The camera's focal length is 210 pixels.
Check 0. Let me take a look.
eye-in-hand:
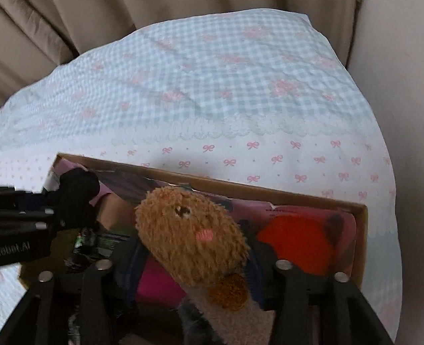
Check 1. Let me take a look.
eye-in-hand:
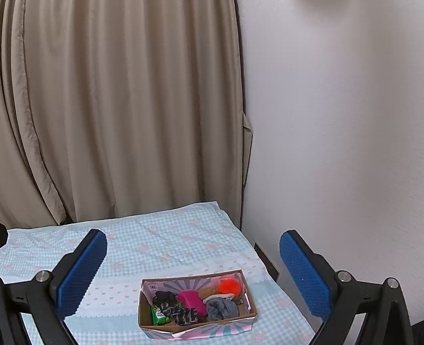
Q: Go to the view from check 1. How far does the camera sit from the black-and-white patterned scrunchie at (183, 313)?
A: 43.9cm
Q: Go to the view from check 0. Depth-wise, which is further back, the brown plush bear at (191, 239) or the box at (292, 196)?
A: the box
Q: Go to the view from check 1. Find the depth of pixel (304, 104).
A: 58.3cm
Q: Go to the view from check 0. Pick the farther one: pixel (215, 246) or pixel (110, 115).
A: pixel (110, 115)
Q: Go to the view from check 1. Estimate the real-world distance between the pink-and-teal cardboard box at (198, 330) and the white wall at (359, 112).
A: 68.3cm
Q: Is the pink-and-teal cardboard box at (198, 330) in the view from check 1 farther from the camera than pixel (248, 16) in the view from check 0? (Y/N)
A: Y
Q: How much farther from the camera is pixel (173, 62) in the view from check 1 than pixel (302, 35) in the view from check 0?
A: 46.4cm
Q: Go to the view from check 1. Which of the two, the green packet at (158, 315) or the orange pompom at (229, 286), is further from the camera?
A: the orange pompom
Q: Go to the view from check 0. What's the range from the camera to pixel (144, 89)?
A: 34.9cm
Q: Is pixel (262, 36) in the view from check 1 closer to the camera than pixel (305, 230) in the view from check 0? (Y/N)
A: N
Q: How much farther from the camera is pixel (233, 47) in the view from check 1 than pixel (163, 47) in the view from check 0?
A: 39.9cm
